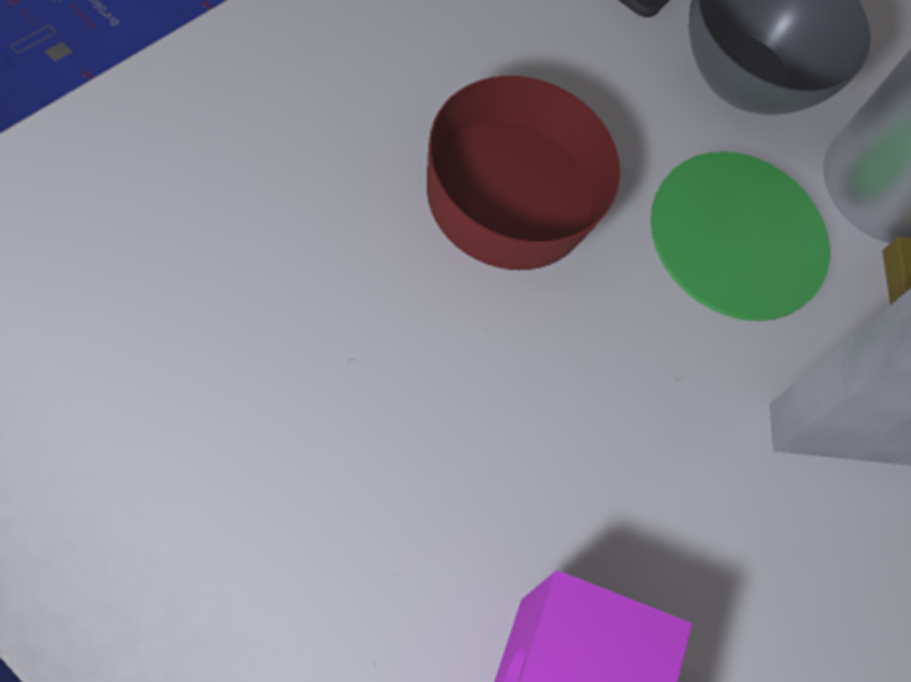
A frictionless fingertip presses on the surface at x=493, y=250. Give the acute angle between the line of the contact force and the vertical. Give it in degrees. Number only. 83
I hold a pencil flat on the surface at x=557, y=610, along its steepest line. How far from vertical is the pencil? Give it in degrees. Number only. 90
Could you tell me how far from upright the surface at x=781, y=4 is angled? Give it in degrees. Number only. 30
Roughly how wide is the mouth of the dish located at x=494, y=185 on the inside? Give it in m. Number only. 0.096
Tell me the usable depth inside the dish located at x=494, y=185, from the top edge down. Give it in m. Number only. 0.034
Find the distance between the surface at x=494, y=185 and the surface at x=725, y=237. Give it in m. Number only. 0.128
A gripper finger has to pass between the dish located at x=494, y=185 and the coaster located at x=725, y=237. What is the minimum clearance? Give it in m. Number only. 0.033
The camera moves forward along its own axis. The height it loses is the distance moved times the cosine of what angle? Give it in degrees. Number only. 26
